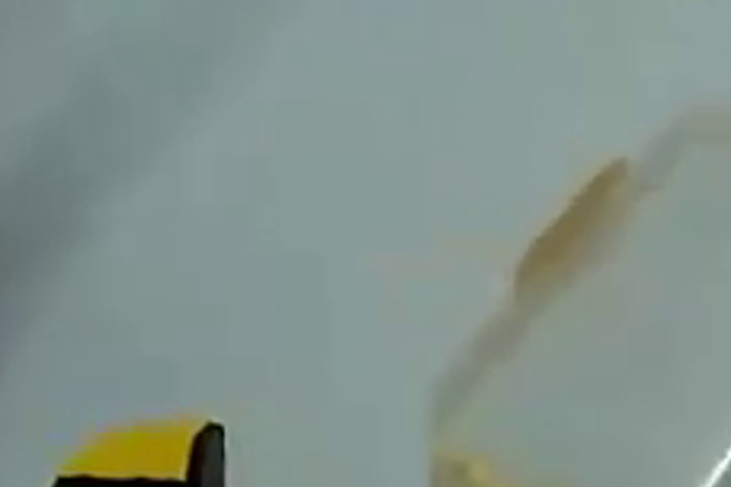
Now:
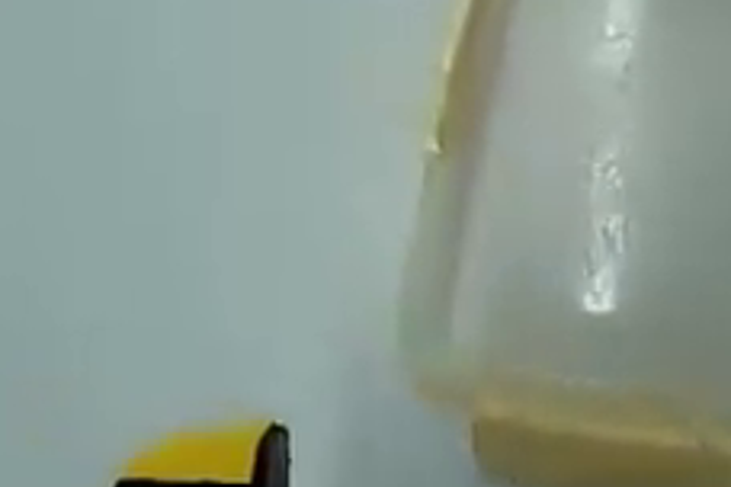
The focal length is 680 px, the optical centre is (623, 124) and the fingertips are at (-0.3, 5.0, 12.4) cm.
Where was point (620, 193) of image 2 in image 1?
[601, 378]
